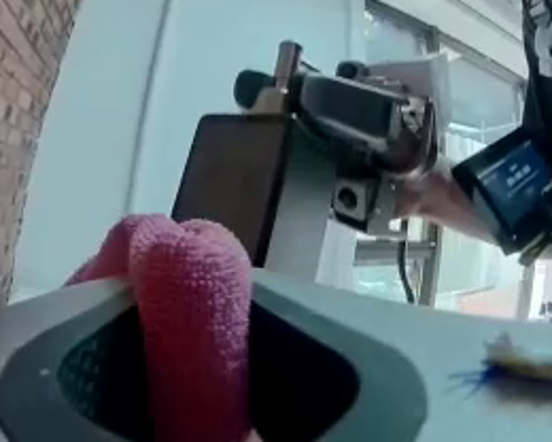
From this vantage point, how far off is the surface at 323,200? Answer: 186 millimeters
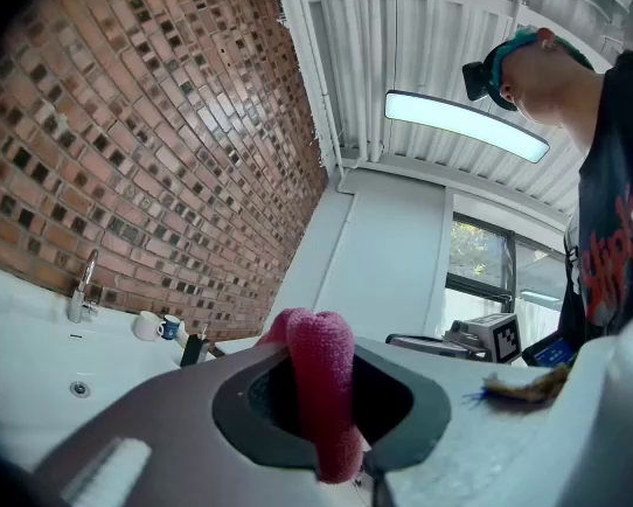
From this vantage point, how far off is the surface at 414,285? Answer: 1333 millimeters
